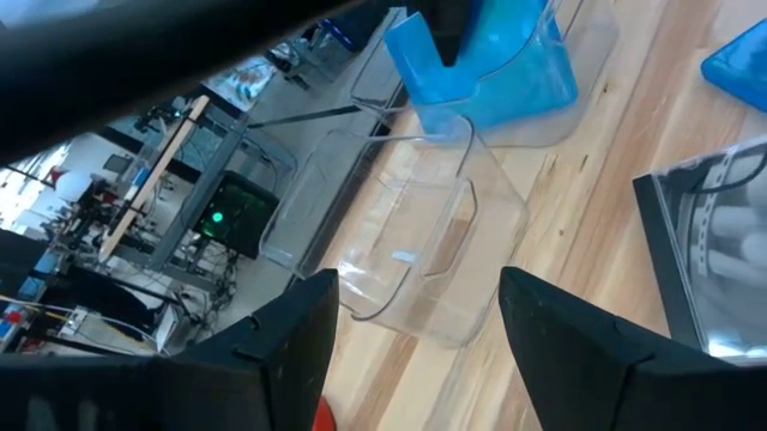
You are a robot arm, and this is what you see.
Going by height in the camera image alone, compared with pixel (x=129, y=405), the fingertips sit higher.
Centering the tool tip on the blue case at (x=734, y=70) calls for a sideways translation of 23 cm right.
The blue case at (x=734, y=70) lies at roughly 27 cm from the camera.
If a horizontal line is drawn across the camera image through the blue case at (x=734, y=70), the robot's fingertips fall below it.
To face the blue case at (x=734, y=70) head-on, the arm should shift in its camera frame up.
